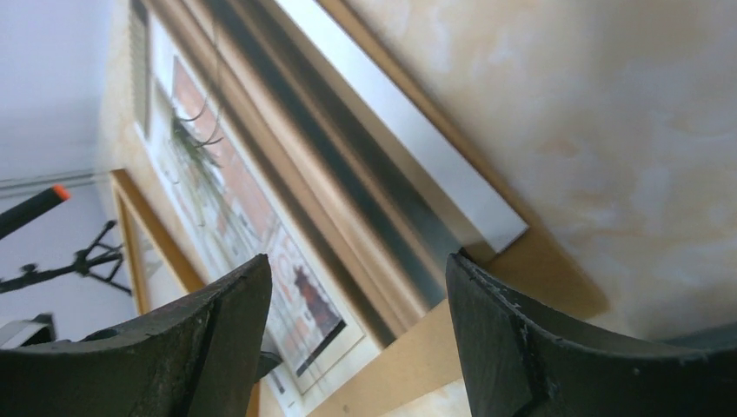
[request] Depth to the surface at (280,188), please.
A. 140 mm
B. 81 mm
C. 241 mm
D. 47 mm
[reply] C
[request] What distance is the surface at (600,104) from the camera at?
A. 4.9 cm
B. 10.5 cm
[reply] B
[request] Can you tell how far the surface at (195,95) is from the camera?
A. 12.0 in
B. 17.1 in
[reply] A
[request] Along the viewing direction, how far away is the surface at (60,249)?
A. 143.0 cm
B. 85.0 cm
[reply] B
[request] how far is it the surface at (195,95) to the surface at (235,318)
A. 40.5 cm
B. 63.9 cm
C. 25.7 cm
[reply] C
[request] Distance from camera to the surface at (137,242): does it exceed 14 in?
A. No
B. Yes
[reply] B
